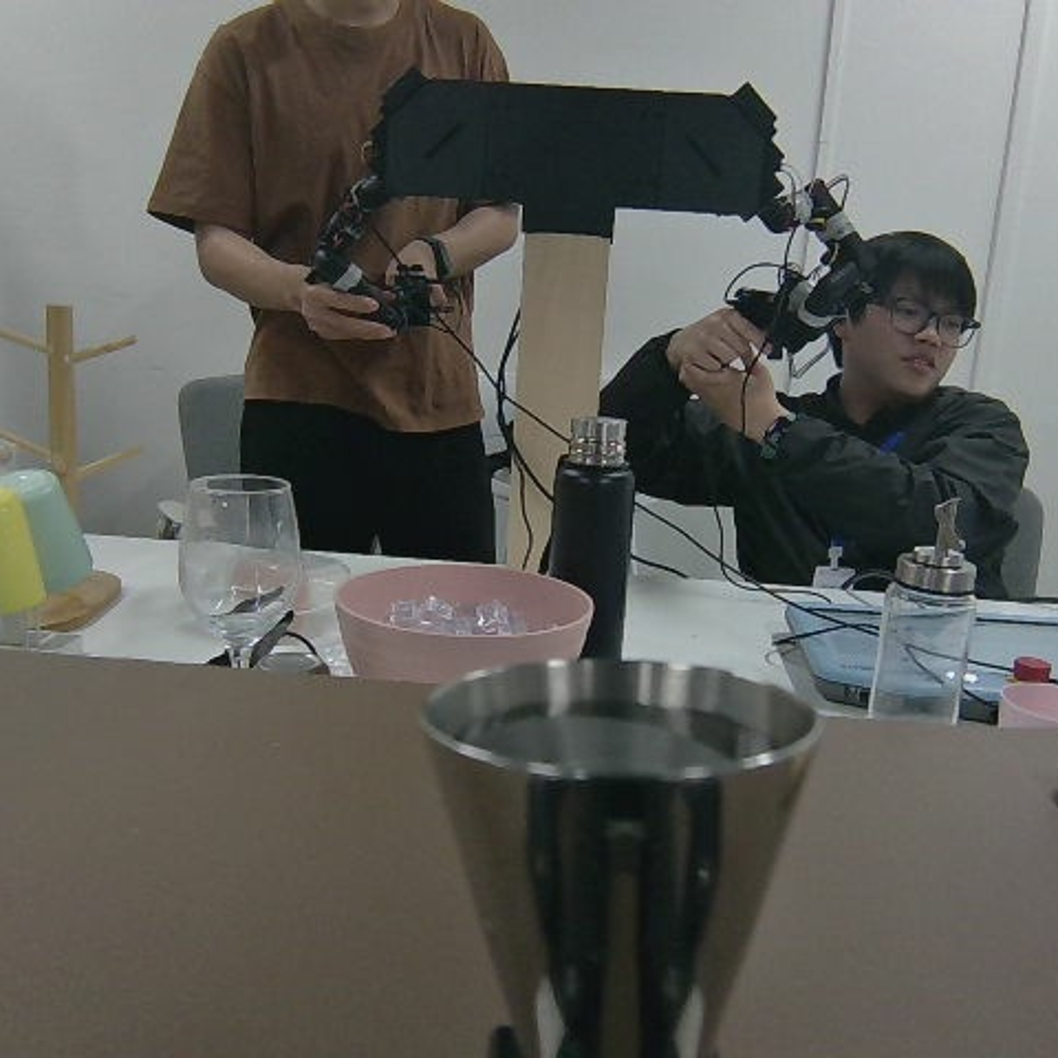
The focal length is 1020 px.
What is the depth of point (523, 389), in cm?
114.1
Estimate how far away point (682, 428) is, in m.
1.48
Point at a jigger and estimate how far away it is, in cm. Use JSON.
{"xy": [620, 849], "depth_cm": 19.1}
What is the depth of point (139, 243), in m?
2.44
